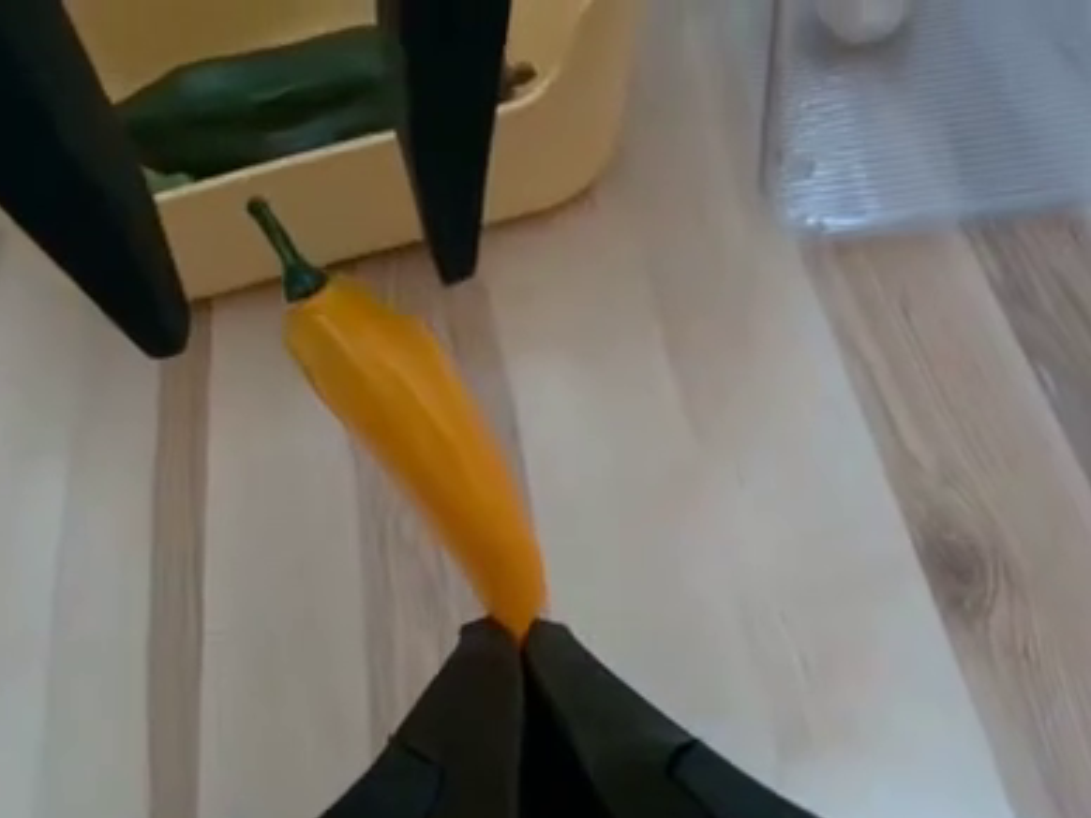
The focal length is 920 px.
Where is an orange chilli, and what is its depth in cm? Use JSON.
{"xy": [414, 459], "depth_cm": 10.6}
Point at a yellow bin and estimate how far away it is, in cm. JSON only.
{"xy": [558, 156], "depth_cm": 25.7}
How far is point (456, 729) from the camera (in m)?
0.08
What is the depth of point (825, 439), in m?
0.23
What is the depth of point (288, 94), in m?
0.28
